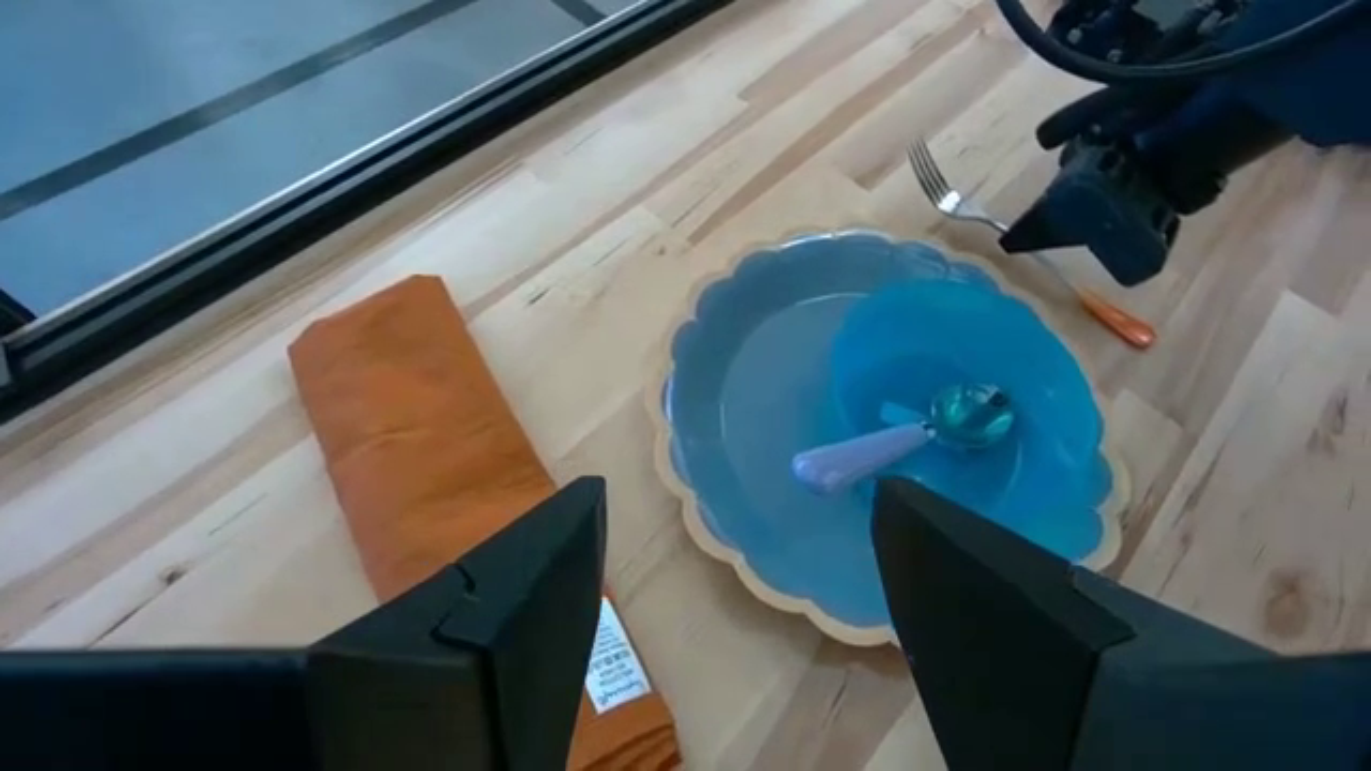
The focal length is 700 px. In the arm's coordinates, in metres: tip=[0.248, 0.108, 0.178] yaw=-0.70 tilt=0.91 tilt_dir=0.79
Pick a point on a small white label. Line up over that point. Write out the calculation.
Small white label: at (611, 684)
Where the gripper would land: (674, 700)
Gap right in the image ≈ -0.024 m
Gap up in the image ≈ 0.001 m
Image right, in the arm's axes = (cos(yaw), sin(yaw)) = (cos(-0.70), sin(-0.70)) = (0.765, -0.644)
Image up, in the arm's axes = (-sin(yaw), cos(yaw)) = (0.644, 0.765)
Move = gap right × image right + gap up × image up = -0.024 × (0.765, -0.644) + 0.001 × (0.644, 0.765) = (-0.018, 0.016) m
New position = tip + move = (0.248, 0.108) + (-0.018, 0.016) = (0.230, 0.124) m
Distance to move = √((-0.018)² + 0.016²) = 0.024 m
Lined up to begin with (within 0.02 m)? 0.024 ≥ 0.02, so no
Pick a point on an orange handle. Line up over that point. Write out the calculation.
Orange handle: at (1117, 324)
Where the gripper would land: (674, 700)
Gap right in the image ≈ 0.246 m
Gap up in the image ≈ 0.193 m
Image right, in the arm's axes = (cos(yaw), sin(yaw)) = (cos(-0.70), sin(-0.70)) = (0.765, -0.644)
Image up, in the arm's axes = (-sin(yaw), cos(yaw)) = (0.644, 0.765)
Move = gap right × image right + gap up × image up = 0.246 × (0.765, -0.644) + 0.193 × (0.644, 0.765) = (0.312, -0.011) m
New position = tip + move = (0.248, 0.108) + (0.312, -0.011) = (0.560, 0.097) m
Distance to move = √(0.312² + (-0.011)²) = 0.312 m
Lined up to begin with (within 0.02 m)? 0.312 ≥ 0.02, so no
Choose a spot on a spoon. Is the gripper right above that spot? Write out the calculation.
Spoon: at (900, 437)
Where the gripper would land: (674, 700)
Gap right in the image ≈ 0.104 m
Gap up in the image ≈ 0.111 m
Image right, in the arm's axes = (cos(yaw), sin(yaw)) = (cos(-0.70), sin(-0.70)) = (0.765, -0.644)
Image up, in the arm's axes = (-sin(yaw), cos(yaw)) = (0.644, 0.765)
Move = gap right × image right + gap up × image up = 0.104 × (0.765, -0.644) + 0.111 × (0.644, 0.765) = (0.151, 0.018) m
New position = tip + move = (0.248, 0.108) + (0.151, 0.018) = (0.399, 0.126) m
Distance to move = √(0.151² + 0.018²) = 0.152 m
Lined up (within 0.02 m)? 0.152 ≥ 0.02, so no
